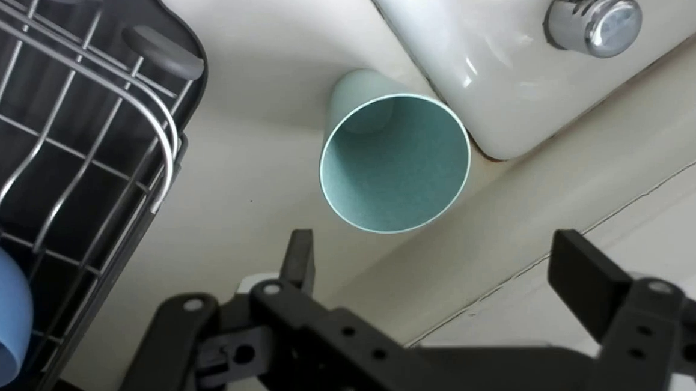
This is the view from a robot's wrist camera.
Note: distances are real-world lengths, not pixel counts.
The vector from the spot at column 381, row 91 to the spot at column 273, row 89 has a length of 13.0 centimeters.
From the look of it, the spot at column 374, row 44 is 33.6 centimeters from the camera.
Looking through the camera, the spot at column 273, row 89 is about 34.4 centimeters away.
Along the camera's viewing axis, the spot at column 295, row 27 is 32.3 centimeters out.
